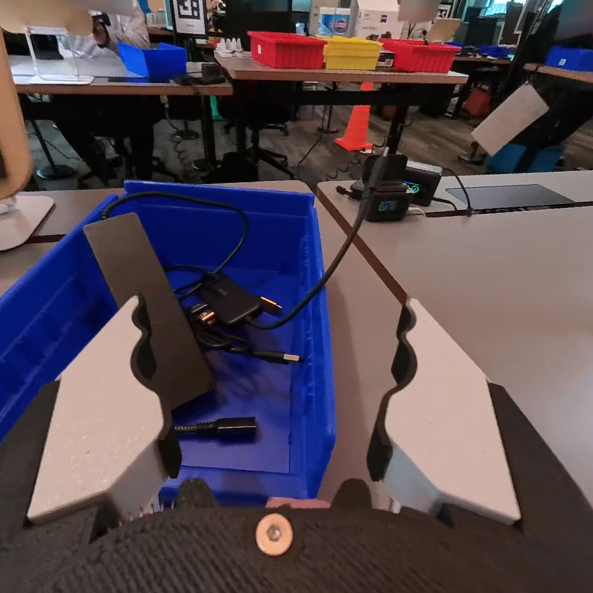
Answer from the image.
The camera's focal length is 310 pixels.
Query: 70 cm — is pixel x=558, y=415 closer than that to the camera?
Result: yes
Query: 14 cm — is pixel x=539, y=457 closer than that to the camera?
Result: yes
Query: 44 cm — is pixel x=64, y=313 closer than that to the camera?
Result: yes
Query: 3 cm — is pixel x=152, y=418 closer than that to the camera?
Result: no
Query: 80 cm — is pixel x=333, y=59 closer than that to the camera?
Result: no
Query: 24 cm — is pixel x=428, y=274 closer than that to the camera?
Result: no
